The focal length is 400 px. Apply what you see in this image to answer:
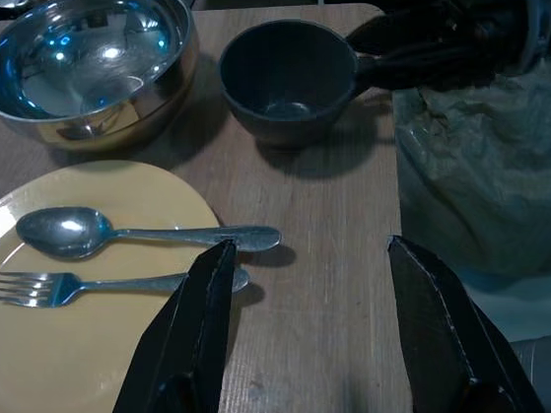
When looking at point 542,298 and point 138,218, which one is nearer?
point 138,218

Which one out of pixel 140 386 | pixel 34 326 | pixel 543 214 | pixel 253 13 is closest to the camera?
pixel 140 386

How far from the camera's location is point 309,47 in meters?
0.312

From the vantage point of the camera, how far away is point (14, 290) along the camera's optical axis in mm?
271

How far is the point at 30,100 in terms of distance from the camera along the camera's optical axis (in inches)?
12.68

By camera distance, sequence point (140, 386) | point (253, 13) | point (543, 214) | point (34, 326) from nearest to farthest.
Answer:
point (140, 386) → point (34, 326) → point (253, 13) → point (543, 214)

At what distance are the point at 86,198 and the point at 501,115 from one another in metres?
0.677

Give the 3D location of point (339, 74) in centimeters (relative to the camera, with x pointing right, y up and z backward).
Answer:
(4.9, 10.0, -30.4)

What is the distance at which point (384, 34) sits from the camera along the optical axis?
0.311 metres

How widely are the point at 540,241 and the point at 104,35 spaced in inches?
30.94

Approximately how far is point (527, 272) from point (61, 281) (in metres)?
0.861

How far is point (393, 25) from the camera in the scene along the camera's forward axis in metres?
0.306

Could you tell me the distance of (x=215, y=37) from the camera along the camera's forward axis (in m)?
0.423

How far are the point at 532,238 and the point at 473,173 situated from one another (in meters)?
0.174

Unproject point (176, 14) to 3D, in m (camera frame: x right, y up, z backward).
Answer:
(-0.084, 0.164, -0.339)

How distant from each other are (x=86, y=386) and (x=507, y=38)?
35.3 cm

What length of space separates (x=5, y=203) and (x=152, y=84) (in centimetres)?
14.5

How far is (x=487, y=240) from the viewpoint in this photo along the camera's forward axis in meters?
0.761

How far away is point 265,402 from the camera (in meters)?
0.233

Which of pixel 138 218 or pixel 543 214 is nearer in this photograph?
pixel 138 218

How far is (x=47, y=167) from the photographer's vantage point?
0.343m

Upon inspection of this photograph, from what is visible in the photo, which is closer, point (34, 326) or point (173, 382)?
point (173, 382)

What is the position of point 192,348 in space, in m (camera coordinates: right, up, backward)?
(-0.015, -0.025, -0.072)
